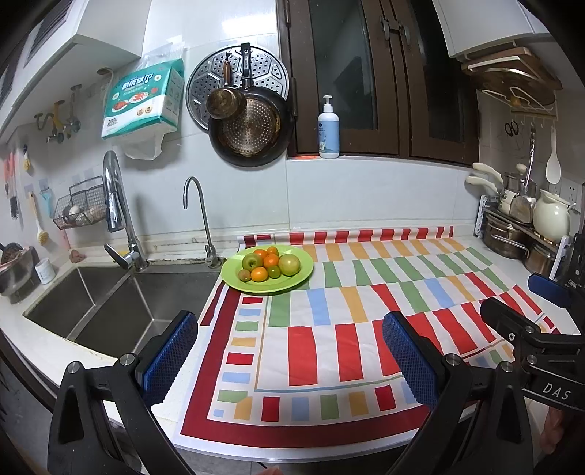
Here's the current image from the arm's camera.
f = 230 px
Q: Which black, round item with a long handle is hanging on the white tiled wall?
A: A frying pan
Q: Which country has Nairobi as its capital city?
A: Kenya
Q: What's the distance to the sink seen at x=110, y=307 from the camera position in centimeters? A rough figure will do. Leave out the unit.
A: 47
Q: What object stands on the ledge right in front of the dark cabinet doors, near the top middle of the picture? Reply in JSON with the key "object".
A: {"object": "white pump bottle"}
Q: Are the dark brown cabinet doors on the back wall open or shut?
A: The dark brown cabinet doors are shut.
